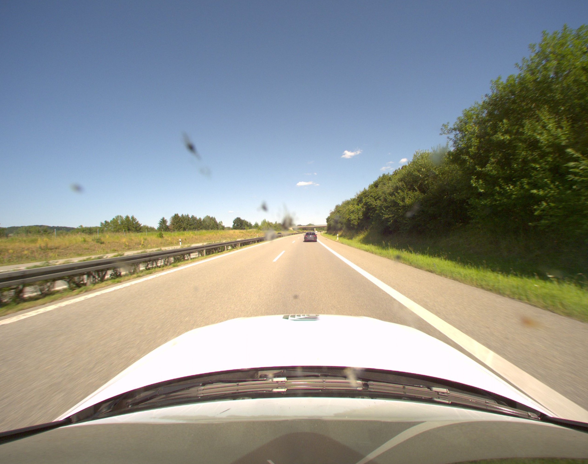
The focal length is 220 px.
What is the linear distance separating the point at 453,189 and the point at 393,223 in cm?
793

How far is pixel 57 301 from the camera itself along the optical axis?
202 inches

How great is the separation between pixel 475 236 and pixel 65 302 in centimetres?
1723

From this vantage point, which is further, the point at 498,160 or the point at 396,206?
the point at 396,206

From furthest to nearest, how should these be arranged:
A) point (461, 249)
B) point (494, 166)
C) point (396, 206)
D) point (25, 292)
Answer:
1. point (396, 206)
2. point (461, 249)
3. point (494, 166)
4. point (25, 292)

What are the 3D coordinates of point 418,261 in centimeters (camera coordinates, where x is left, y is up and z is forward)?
(-541, -126, 969)

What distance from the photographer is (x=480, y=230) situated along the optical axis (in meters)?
12.6

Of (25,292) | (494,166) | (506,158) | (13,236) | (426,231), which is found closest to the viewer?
(25,292)

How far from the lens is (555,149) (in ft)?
26.4

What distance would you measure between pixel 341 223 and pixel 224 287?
5591 cm

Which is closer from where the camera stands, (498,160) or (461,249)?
(498,160)

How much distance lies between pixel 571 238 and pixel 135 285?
12.6 meters

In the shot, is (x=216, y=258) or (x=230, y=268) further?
(x=216, y=258)

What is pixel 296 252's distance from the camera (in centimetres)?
1598

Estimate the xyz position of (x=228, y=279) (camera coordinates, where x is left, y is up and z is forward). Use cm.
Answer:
(208, -148, 718)

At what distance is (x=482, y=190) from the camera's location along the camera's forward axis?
9.19m

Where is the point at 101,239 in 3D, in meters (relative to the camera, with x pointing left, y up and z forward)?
(24.07, -0.94, 28.58)

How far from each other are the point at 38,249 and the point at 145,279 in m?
22.7

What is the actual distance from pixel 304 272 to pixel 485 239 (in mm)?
9634

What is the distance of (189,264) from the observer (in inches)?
416

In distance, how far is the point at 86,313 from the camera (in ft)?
14.1

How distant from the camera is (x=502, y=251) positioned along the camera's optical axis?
9.94m

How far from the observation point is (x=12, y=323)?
386cm
